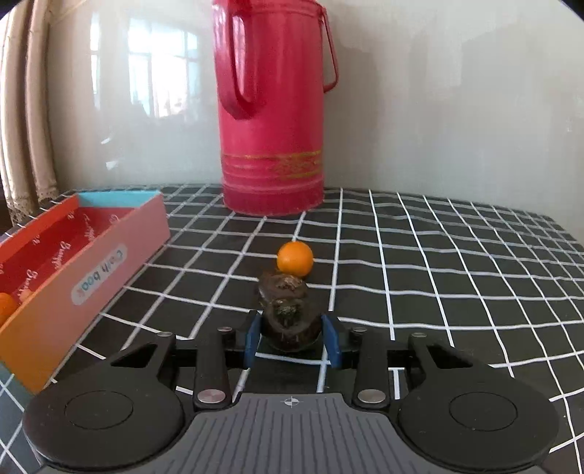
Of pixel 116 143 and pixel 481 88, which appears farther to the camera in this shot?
pixel 116 143

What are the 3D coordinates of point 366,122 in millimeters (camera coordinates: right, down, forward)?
(128, -214, 404)

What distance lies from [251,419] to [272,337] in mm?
83

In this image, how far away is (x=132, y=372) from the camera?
6.0 centimetres

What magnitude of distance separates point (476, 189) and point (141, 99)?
0.69 m

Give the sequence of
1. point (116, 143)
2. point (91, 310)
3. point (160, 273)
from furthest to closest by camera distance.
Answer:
point (116, 143) → point (160, 273) → point (91, 310)

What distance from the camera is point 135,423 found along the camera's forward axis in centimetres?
4.2

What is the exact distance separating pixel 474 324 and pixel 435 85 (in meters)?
0.39

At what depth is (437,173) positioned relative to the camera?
41.9 centimetres

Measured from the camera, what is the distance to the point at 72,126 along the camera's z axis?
1.617 feet

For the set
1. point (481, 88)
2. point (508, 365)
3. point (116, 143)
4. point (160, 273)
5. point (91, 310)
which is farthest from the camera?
point (116, 143)

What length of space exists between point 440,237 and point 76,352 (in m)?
0.40

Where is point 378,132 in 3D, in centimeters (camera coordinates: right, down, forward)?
(14.9, -19.9, 40.9)

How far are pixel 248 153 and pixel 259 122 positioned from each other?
0.04 m

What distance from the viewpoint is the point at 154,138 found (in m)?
0.48

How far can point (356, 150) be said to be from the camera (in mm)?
431

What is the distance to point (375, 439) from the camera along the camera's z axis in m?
0.04

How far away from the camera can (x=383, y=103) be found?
0.38 meters

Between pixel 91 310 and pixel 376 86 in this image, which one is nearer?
pixel 91 310

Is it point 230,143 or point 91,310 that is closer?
point 91,310

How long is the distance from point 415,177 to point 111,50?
2.313ft

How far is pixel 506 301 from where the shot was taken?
0.644 ft

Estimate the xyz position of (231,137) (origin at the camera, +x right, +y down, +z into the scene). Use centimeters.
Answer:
(-7.4, -14.6, 32.3)
